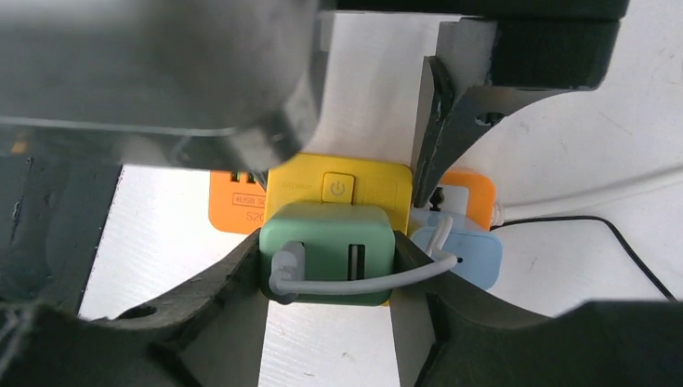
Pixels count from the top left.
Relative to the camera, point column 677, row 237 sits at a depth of 0.242 metres.
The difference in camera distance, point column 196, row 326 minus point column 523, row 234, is -0.183 metres.
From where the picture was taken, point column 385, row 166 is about 0.163 metres away.
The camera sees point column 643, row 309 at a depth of 0.035 metres.
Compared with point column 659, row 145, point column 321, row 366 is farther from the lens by 0.040 metres.
